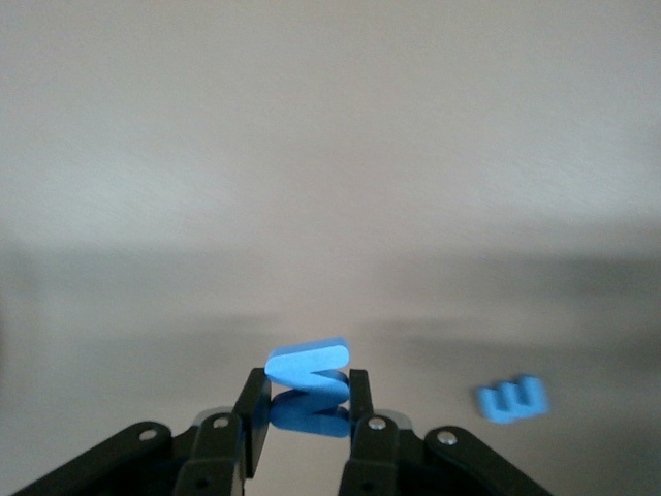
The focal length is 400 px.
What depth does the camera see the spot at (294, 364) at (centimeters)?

around 14.1 cm

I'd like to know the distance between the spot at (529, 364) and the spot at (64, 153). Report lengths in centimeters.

around 33.3 cm

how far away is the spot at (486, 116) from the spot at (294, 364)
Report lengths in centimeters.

around 20.0 cm

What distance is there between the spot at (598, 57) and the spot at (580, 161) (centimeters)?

around 6.5 cm

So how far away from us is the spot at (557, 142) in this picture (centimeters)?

around 25.1 cm

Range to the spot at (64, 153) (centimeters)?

around 26.0 cm

